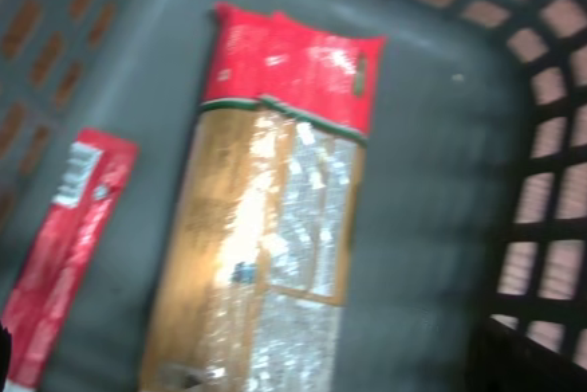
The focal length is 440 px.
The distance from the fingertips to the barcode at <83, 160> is 15.6 cm.
